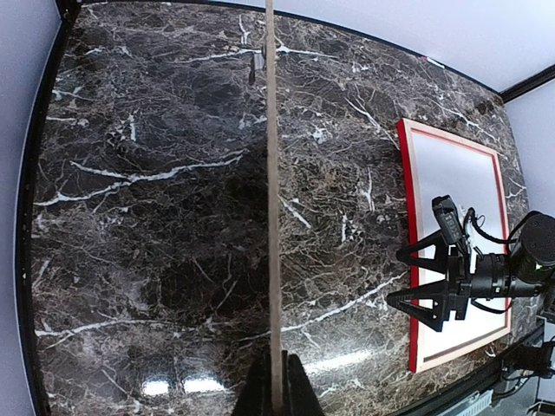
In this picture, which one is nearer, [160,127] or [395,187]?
[160,127]

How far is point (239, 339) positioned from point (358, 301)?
177 millimetres

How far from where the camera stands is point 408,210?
1.505ft

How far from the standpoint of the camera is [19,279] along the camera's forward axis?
27.2 centimetres

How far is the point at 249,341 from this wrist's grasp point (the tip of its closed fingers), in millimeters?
278

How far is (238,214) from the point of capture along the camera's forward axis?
1.220ft

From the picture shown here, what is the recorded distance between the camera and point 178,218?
34.8 cm

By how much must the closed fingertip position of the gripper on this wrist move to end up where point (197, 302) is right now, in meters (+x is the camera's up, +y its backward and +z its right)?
(-0.058, -0.244, -0.089)

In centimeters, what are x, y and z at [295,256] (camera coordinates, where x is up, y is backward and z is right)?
(-6.2, -38.5, 3.3)

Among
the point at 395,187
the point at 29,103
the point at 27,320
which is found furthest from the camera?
the point at 395,187

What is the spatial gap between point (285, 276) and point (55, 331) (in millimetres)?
303

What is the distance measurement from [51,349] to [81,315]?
2.60 inches

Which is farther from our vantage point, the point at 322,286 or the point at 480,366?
the point at 480,366

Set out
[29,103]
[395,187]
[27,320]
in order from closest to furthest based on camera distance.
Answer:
[27,320] → [29,103] → [395,187]

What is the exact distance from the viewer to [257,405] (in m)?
0.062

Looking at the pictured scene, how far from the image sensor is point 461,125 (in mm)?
568

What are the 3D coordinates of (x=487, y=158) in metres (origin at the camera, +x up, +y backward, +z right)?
(0.120, -0.566, 0.514)

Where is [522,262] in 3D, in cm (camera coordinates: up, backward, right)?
(-5.6, -23.2, 26.6)

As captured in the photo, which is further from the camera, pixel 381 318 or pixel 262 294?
pixel 381 318

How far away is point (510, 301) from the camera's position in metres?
0.509

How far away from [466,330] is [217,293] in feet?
1.566

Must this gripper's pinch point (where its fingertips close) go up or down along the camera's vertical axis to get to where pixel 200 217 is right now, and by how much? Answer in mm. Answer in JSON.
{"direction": "up", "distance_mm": 44}

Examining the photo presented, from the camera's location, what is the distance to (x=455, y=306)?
0.286 metres

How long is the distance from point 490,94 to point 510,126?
0.118 metres

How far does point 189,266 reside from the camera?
1.121 ft

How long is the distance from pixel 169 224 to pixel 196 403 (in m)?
0.227

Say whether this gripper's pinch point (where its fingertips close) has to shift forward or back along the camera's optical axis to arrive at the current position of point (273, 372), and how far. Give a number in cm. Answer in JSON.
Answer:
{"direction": "back", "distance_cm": 1.8}
